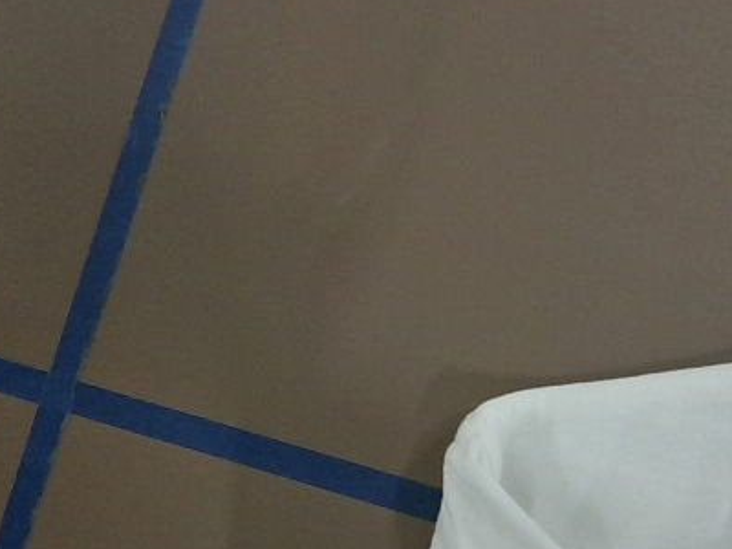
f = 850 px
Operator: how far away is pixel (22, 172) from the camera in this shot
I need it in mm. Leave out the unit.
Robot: 263
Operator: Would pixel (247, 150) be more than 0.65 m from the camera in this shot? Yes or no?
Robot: no
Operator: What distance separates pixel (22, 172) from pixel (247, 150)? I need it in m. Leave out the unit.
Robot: 0.070
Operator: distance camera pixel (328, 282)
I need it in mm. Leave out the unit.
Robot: 259
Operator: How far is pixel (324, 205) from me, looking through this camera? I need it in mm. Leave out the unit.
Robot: 262
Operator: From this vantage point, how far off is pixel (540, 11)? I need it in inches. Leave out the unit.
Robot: 10.7
